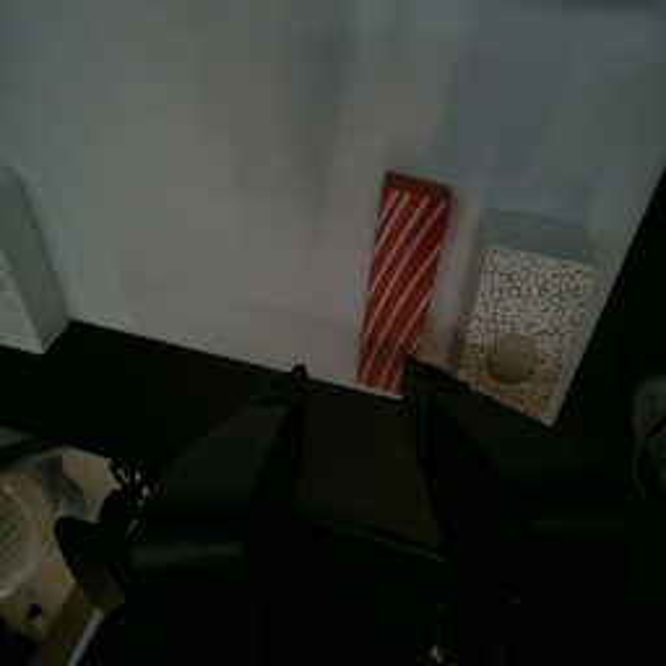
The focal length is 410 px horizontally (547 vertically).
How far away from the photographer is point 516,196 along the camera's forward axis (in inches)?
5.64

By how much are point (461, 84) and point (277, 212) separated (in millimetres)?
80

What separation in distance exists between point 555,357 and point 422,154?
0.073 metres

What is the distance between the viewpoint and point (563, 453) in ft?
0.263

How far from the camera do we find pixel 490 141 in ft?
0.453

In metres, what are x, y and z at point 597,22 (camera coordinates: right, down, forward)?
(0.076, -0.067, 0.117)

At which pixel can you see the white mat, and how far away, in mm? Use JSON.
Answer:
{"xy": [209, 157], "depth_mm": 169}

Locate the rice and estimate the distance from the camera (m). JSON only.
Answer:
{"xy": [524, 321], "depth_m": 0.145}

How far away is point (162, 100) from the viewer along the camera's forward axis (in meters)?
0.163

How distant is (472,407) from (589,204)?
0.257ft

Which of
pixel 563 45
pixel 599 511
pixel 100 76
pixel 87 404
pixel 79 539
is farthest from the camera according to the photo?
pixel 79 539

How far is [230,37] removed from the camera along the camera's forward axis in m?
0.146

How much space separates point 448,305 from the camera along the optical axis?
6.66 inches

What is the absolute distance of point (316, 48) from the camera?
5.50 inches

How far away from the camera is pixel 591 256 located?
133 millimetres

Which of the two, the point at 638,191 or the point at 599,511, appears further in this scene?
the point at 638,191

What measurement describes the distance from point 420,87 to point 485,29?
0.023 meters

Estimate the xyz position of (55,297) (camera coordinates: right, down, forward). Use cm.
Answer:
(-15.5, -1.4, 22.5)

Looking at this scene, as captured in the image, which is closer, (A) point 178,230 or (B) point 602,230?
(B) point 602,230

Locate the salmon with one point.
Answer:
[404, 277]
